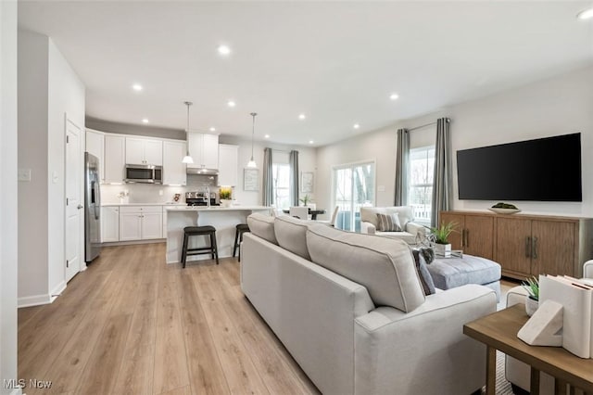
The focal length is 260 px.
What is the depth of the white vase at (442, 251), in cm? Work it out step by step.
Opposite edges: (433, 250), (451, 250)
Physical span ~ 20.4 cm
Apparent span = 451 - 433 = 18 px
Distance from the camera = focal length * physical span / apparent span = 260 * 20.4 / 18 = 294.7 cm
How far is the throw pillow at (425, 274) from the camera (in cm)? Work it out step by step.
Opposite edges: (415, 248), (431, 294)
Physical span ~ 26.8 cm
Apparent span = sqrt((431 - 415)**2 + (294 - 248)**2) = 49 px
Distance from the camera = focal length * physical span / apparent span = 260 * 26.8 / 49 = 142.2 cm
